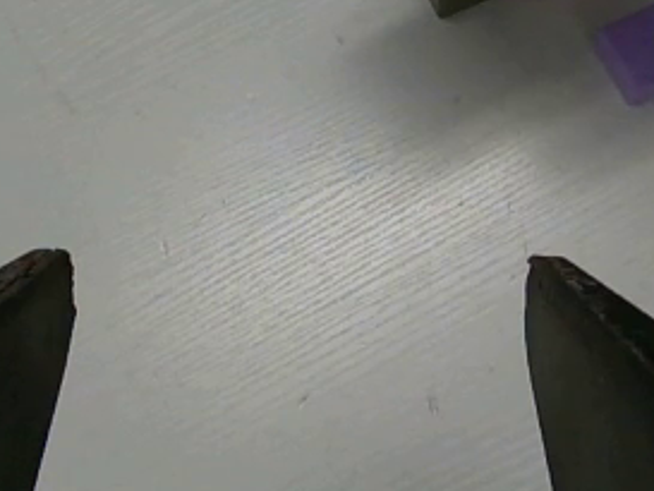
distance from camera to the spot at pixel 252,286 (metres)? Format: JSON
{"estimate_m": 0.377}
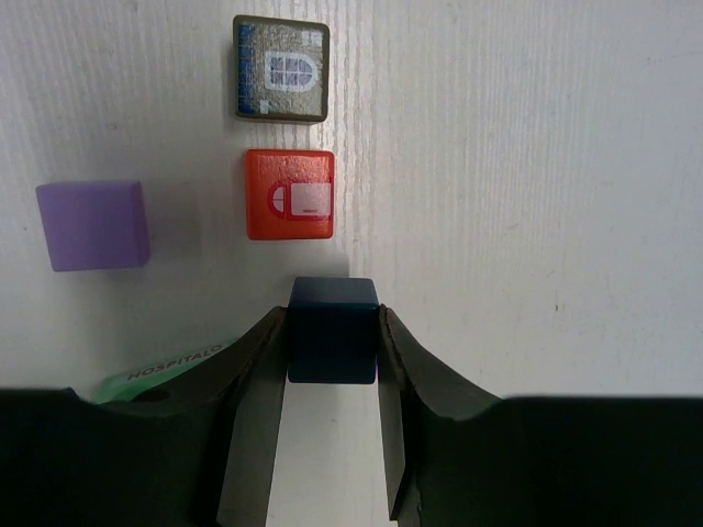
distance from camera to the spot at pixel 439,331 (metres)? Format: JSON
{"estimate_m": 0.206}
